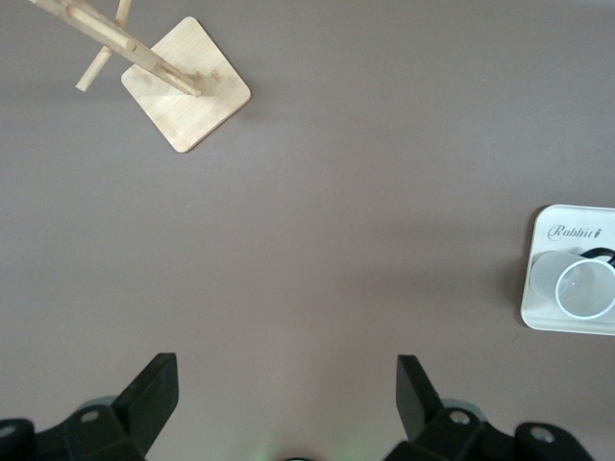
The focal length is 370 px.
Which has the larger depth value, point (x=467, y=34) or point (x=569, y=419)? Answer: It would be point (x=569, y=419).
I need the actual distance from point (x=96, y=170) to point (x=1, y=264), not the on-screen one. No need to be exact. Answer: The distance is about 0.26 m.
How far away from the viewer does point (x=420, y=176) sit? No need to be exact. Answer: 0.63 m, roughly.
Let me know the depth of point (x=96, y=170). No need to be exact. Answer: That's 0.65 m.
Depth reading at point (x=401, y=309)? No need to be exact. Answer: About 0.67 m from the camera.
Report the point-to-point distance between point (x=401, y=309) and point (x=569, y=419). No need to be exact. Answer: Roughly 0.38 m.
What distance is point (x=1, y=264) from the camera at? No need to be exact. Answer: Looks like 0.68 m.
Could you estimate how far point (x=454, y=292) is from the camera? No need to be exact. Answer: About 0.66 m.
